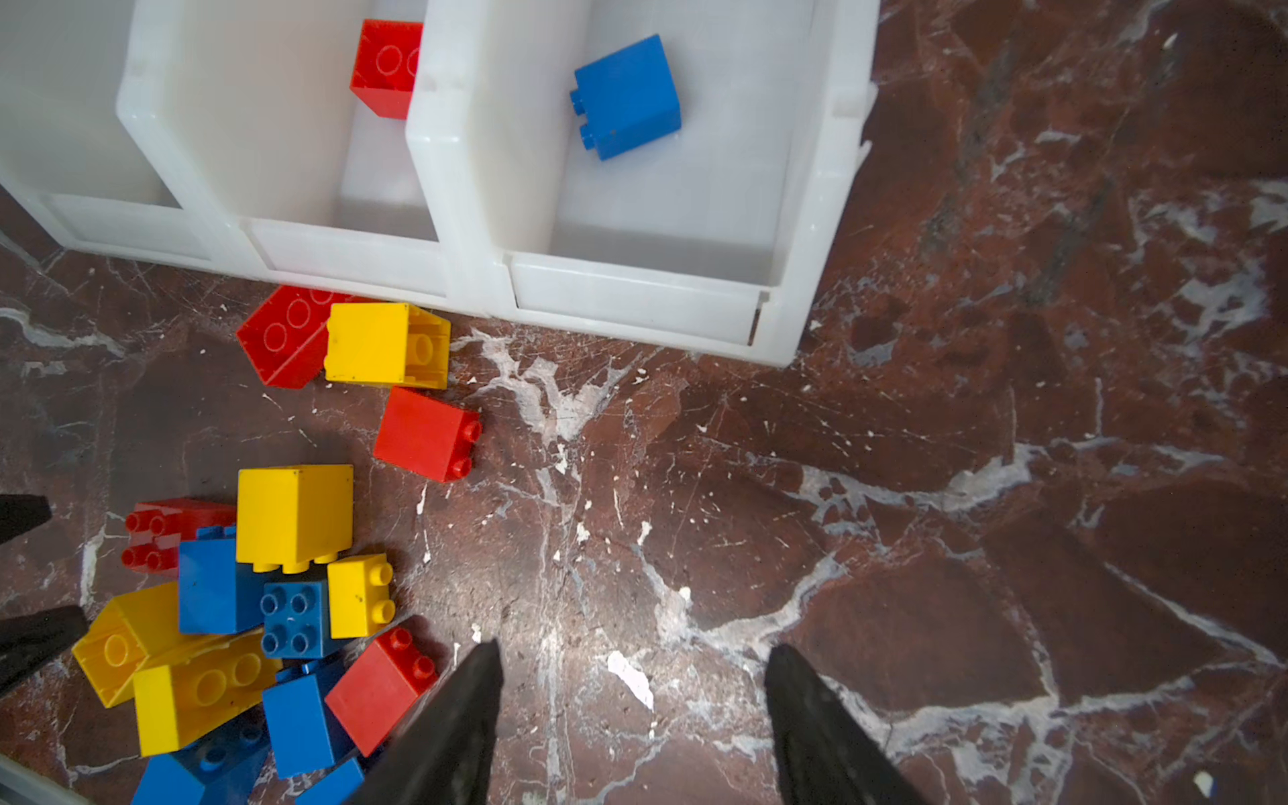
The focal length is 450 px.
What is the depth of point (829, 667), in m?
0.182
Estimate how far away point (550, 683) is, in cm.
20.3
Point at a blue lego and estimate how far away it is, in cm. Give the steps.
Position in the image: (624, 96)
Opposite edges: (585, 115), (672, 80)
Span in pixels = sqrt((672 - 585)**2 + (115 - 80)**2) = 94 px
Real span ~ 3.9 cm
Depth = focal length * real span / span in pixels = 450 * 3.9 / 94 = 18.7 cm
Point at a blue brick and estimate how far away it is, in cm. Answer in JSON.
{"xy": [292, 605], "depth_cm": 20.4}
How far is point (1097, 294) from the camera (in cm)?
17.1
